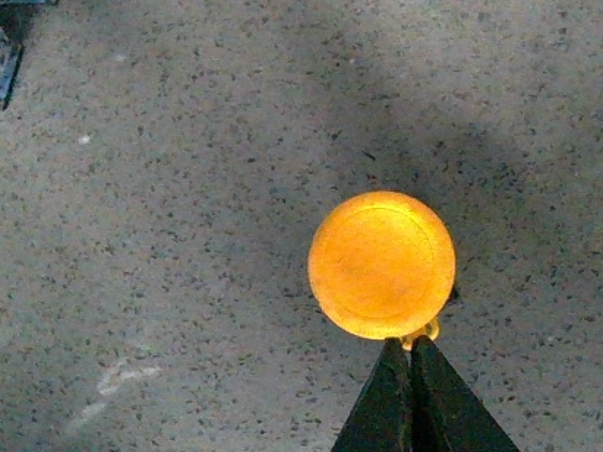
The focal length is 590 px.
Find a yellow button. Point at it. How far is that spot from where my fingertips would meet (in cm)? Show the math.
Where the fingertips would meet: at (407, 354), depth ≈ 10.0 cm
Yellow button: at (382, 256), depth ≈ 14.1 cm
Ahead = object depth − fingertip depth = 14.1 − 10.0 = 4.1 cm
Right of the fingertips ≈ -0.3 cm
Down from the fingertips ≈ -1.4 cm
Distance = √(ahead² + right² + down²) = √(4.1² + (-0.3)² + (-1.4)²) = 4.3 cm
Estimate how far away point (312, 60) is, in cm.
23.5
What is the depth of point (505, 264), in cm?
20.7
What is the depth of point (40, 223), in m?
0.24
